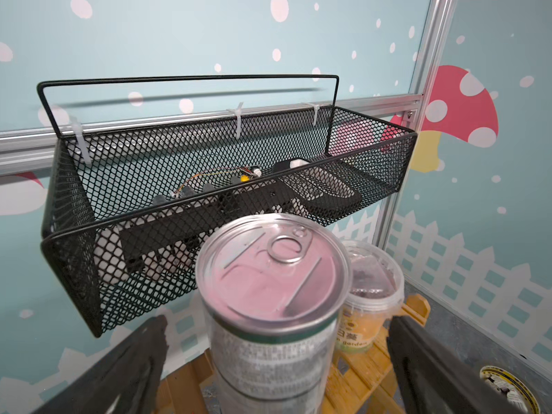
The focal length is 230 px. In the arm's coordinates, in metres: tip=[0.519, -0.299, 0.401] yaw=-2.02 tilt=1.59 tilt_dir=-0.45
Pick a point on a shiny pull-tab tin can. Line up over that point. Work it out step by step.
Shiny pull-tab tin can: at (272, 266)
Spot straight below the gripper: (274, 331)
Offset right in the picture ≈ -0.001 m
Offset up in the picture ≈ 0.024 m
Picture right, in the arm's axes = (cos(yaw), sin(yaw)) = (cos(-2.02), sin(-2.02)) = (-0.434, -0.901)
Picture up, in the arm's axes = (-sin(yaw), cos(yaw)) = (0.901, -0.434)
Move = offset right * picture right + offset up * picture up = -0.001 * (-0.434, -0.901) + 0.024 * (0.901, -0.434) = (0.022, -0.010) m
Target = tip + move = (0.519, -0.299) + (0.022, -0.010) = (0.541, -0.309) m
Distance to move = sqrt(0.022^2 + (-0.010)^2) = 0.024 m
Lined up to begin with (within 0.02 m)? 0.024 >= 0.02, so no
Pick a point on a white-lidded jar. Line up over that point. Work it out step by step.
White-lidded jar: at (375, 298)
Spot straight below the gripper: (274, 331)
Offset right in the picture ≈ 0.071 m
Offset up in the picture ≈ 0.055 m
Picture right, in the arm's axes = (cos(yaw), sin(yaw)) = (cos(-2.02), sin(-2.02)) = (-0.434, -0.901)
Picture up, in the arm's axes = (-sin(yaw), cos(yaw)) = (0.901, -0.434)
Move = offset right * picture right + offset up * picture up = 0.071 * (-0.434, -0.901) + 0.055 * (0.901, -0.434) = (0.019, -0.088) m
Target = tip + move = (0.519, -0.299) + (0.019, -0.088) = (0.538, -0.387) m
Distance to move = sqrt(0.019^2 + (-0.088)^2) = 0.090 m
Lined up to begin with (within 0.02 m)? 0.090 >= 0.02, so no
